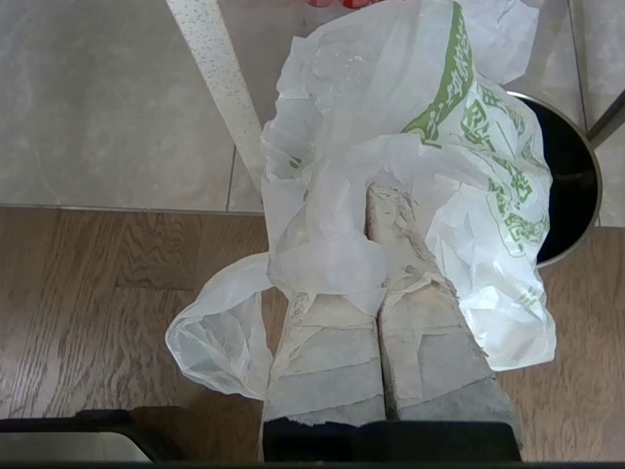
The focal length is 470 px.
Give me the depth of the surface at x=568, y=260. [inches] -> The estimated depth of the surface at x=568, y=260 from the camera is 29 in.
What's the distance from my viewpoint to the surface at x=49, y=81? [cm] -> The camera sees the surface at x=49, y=81 at a depth of 90 cm.
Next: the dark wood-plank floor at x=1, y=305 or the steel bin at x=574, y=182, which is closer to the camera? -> Between the dark wood-plank floor at x=1, y=305 and the steel bin at x=574, y=182, the lens is nearest to the steel bin.
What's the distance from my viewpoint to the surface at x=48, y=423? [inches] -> From the viewpoint of this photo, the surface at x=48, y=423 is 19 in away.
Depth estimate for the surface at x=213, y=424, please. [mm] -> Looking through the camera, the surface at x=213, y=424 is about 696 mm away.
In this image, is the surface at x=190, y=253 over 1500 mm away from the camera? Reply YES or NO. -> NO.
